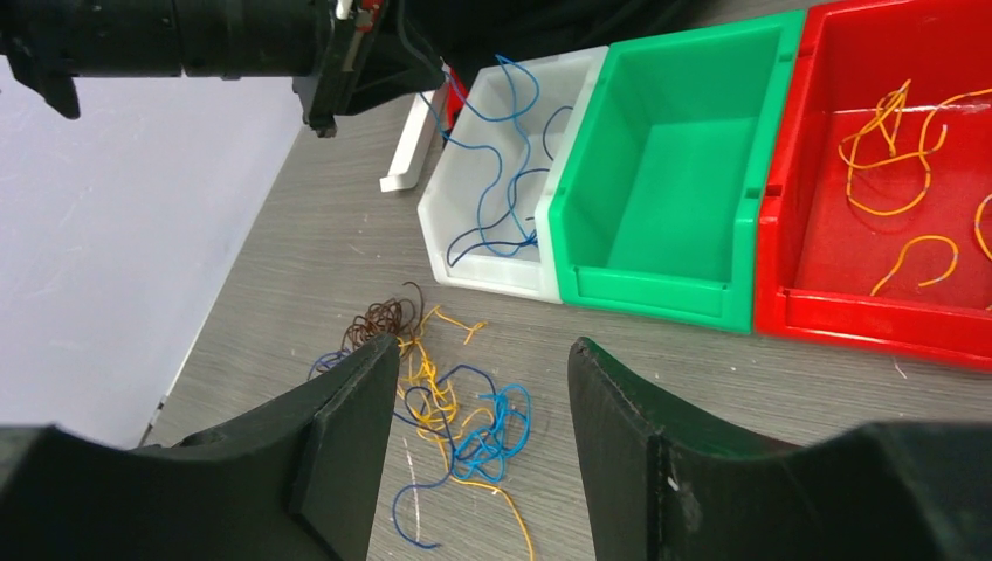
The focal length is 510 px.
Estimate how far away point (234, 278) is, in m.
0.68
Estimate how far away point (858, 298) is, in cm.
23.7
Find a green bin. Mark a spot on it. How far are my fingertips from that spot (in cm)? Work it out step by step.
Where the fingertips would meet: at (479, 348), depth ~ 14.9 cm
Green bin: at (655, 205), depth ~ 37.1 cm
Ahead = object depth - fingertip depth = 37.1 - 14.9 = 22.2 cm
Right of the fingertips ~ 12.5 cm
Down from the fingertips ~ -7.8 cm
Straight-line distance = sqrt(ahead**2 + right**2 + down**2) = sqrt(22.2**2 + 12.5**2 + (-7.8)**2) = 26.6 cm
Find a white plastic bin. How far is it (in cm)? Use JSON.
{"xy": [518, 275], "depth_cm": 36.4}
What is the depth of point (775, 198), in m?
0.24
